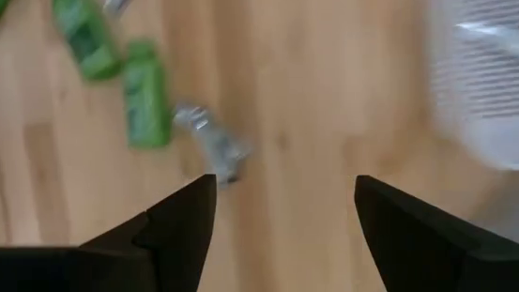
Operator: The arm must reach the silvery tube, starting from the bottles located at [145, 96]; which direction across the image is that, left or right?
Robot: right
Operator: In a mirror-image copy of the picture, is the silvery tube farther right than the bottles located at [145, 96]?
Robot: no
